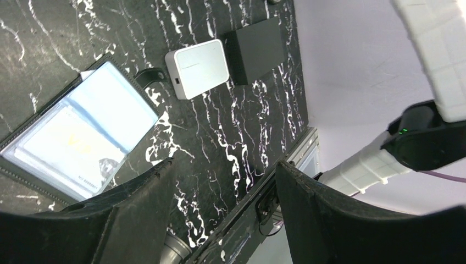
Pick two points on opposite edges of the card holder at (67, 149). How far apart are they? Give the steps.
Actual span ~ 20.0 cm
Edges: (29, 185), (162, 72)
Apparent span = sqrt((162 - 29)**2 + (185 - 72)**2) = 175 px
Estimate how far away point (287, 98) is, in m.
0.642
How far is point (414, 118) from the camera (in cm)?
33.4
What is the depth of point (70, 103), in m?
0.245
